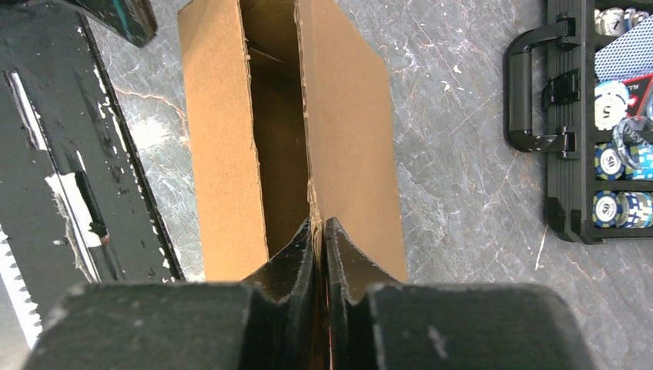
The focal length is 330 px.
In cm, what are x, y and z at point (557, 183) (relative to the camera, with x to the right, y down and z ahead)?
(26.1, -0.3, 36.9)

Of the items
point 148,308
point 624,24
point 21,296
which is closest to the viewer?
point 148,308

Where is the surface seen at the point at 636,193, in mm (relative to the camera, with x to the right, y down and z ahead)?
(334, 8, 354)

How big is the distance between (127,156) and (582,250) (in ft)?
1.721

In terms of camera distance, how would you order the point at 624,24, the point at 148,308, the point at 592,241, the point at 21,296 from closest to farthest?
the point at 148,308 → the point at 21,296 → the point at 592,241 → the point at 624,24

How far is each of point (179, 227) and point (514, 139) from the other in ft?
1.212

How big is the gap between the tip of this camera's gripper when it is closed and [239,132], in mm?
60

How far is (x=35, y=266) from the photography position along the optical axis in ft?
0.940

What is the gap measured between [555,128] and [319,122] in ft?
1.106

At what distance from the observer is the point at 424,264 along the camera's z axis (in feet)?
1.198

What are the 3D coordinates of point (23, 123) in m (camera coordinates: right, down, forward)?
(-0.262, -0.054, 0.286)

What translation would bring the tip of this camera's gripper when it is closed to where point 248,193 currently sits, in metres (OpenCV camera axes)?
(-0.035, -0.013, 0.011)

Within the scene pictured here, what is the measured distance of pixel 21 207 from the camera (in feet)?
0.935

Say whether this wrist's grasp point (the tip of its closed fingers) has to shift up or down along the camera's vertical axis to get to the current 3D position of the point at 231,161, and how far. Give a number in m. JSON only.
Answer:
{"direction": "up", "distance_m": 0.029}

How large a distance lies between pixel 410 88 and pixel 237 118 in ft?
0.847

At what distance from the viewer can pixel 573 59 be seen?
0.352 metres

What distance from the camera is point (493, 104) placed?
1.272 ft

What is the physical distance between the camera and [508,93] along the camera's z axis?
14.90 inches

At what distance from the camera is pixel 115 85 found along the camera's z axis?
1.004ft

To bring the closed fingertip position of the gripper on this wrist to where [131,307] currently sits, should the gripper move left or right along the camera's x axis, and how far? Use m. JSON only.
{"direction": "left", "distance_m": 0.017}

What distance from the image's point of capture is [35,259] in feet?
0.939

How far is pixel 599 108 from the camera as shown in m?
0.354

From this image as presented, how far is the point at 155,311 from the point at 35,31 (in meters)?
0.382

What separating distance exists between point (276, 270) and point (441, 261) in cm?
32.3

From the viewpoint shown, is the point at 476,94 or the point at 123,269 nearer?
the point at 123,269

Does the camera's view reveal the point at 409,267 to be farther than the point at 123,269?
Yes

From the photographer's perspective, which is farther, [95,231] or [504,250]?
[504,250]
